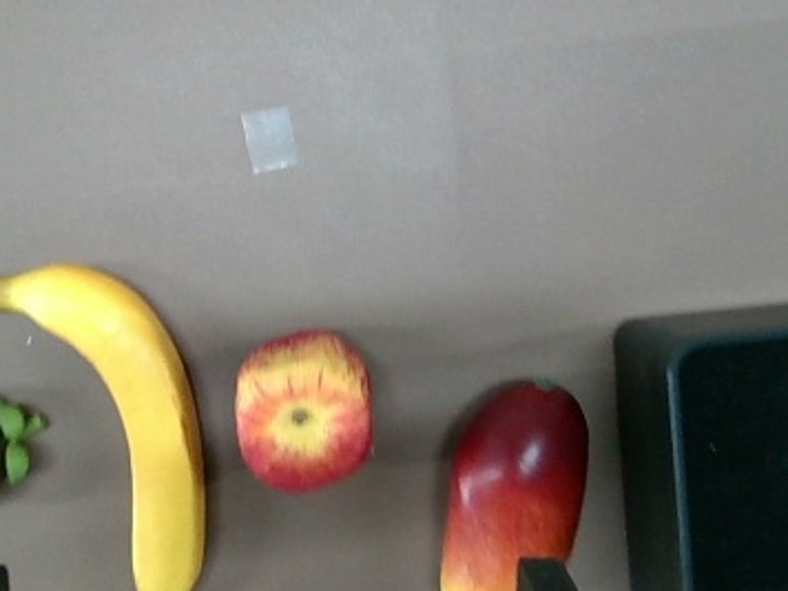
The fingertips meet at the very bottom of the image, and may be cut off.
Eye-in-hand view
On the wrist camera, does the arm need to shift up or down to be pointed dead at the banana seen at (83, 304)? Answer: up
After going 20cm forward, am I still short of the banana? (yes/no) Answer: yes
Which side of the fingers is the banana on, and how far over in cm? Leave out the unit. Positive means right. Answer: -10.5
